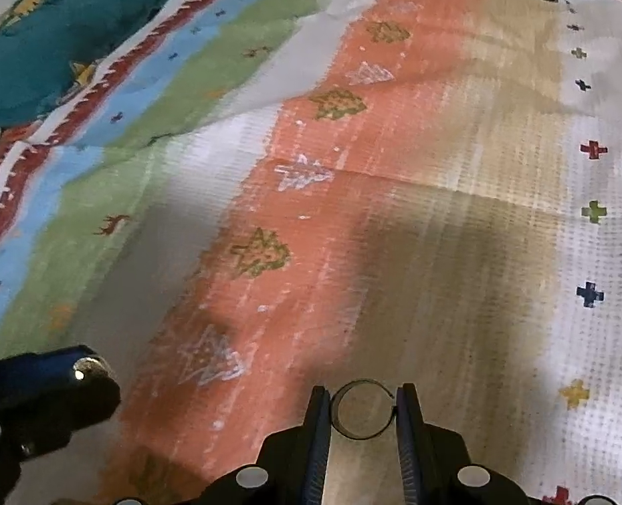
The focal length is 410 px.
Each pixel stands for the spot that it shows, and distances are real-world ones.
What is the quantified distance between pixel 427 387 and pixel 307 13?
1.440 ft

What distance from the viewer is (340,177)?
0.268 m

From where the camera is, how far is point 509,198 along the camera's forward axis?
0.228 metres

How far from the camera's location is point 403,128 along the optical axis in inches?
11.04

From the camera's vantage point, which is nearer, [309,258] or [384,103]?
[309,258]

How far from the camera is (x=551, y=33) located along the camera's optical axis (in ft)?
1.100

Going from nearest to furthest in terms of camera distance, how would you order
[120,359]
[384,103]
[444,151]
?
[120,359] < [444,151] < [384,103]

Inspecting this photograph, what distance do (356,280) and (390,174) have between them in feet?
0.263

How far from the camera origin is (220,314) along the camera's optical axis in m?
0.231

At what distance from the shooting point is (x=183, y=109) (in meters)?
0.371

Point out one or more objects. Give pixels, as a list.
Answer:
- teal cloth (69, 13)
- thin plain ring (363, 411)

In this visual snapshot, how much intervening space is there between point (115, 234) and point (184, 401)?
0.155 m

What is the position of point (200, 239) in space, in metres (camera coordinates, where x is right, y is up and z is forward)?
(-0.074, 0.010, 0.269)

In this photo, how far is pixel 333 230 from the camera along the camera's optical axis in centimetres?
24.3

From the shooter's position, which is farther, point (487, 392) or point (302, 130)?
point (302, 130)

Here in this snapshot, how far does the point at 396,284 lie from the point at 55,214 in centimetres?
31.8

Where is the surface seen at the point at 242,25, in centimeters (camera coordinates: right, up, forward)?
(-9.6, 29.1, 46.4)

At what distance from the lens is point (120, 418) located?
20.5 centimetres
